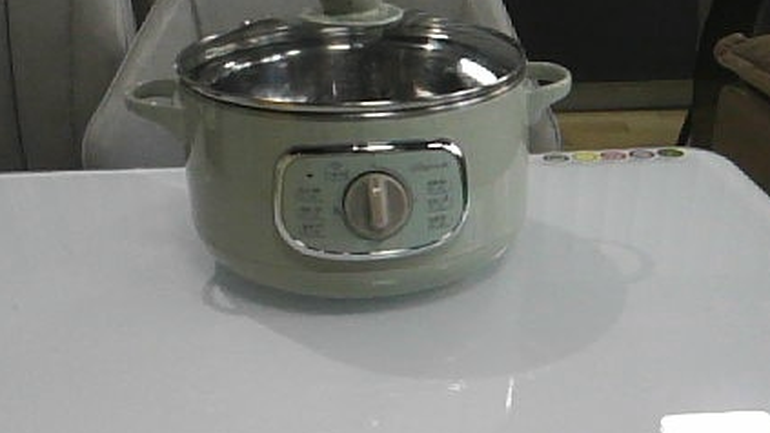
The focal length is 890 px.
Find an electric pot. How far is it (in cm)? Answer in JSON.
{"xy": [348, 173], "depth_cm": 53.4}
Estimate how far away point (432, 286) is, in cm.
60.9
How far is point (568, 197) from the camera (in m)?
0.779
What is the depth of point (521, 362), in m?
0.552
